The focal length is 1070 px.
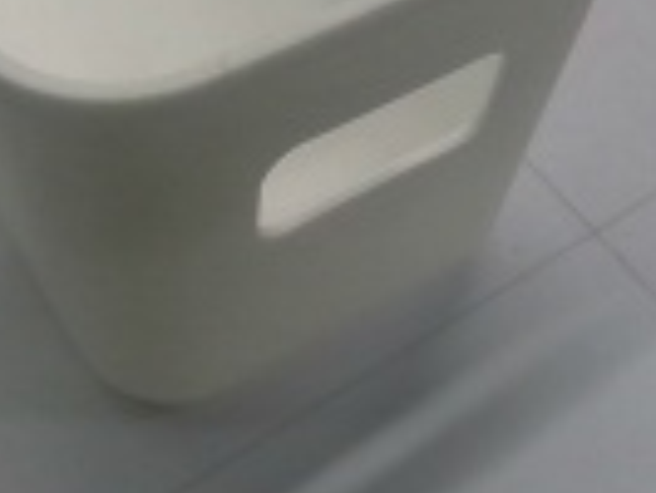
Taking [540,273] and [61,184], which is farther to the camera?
[540,273]

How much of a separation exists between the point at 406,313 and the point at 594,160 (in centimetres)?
5.7

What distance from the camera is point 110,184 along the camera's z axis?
12.9cm

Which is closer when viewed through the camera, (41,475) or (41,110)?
(41,110)

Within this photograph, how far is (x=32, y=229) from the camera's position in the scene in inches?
6.33

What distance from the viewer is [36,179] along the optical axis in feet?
0.45

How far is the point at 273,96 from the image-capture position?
12.6cm

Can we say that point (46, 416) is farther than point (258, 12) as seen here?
No

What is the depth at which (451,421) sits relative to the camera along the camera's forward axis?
199mm

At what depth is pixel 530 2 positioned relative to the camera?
145 millimetres

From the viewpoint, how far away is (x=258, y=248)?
0.15m

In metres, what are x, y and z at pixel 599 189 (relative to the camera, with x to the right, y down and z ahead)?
(0.057, -0.011, 0.231)

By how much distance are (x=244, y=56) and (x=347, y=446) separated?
0.10 meters

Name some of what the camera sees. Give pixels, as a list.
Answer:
- cut-out handle (382, 145)

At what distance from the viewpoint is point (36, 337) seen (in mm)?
205

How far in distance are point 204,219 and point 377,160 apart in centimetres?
9.3

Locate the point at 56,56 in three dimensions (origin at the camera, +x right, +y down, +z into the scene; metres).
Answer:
(-0.060, -0.041, 0.242)

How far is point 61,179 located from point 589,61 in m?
0.15
